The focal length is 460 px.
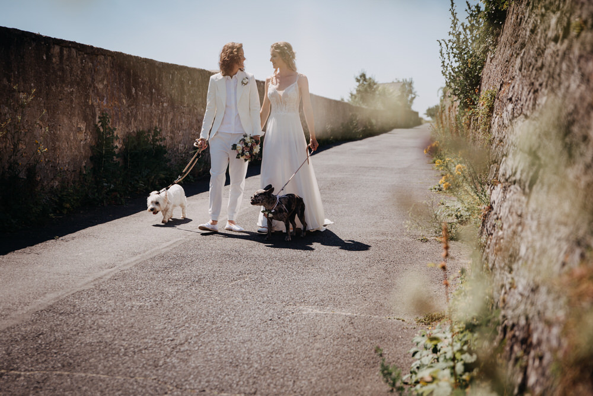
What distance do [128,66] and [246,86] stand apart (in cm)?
406

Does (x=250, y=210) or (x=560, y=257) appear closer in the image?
(x=560, y=257)

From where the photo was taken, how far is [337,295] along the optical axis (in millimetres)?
3721

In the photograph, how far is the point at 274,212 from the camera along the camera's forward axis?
17.6ft

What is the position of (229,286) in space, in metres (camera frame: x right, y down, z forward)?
(-0.57, 0.75, 3.89)

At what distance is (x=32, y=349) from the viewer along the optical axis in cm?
277

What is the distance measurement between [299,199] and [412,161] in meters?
9.11

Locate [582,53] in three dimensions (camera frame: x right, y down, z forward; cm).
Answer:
(103, -52, 165)

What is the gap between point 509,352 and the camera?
1905mm

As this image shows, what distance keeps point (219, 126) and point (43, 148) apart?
2859mm

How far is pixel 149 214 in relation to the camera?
694 cm

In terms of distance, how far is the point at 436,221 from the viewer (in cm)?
562

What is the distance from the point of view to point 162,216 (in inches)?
256

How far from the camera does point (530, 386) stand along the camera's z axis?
1.65 metres

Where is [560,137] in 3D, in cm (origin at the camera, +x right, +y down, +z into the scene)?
(98, -23, 171)

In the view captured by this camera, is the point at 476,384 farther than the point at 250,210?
No

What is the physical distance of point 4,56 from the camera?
613cm

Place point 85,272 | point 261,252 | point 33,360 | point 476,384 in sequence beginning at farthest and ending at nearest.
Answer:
point 261,252, point 85,272, point 33,360, point 476,384

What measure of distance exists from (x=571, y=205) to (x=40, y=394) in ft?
8.39

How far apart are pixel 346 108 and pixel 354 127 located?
1549mm

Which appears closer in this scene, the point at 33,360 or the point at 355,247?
the point at 33,360

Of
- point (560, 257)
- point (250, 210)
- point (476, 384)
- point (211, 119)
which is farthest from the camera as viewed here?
point (250, 210)

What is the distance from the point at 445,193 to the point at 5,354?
7.27 meters
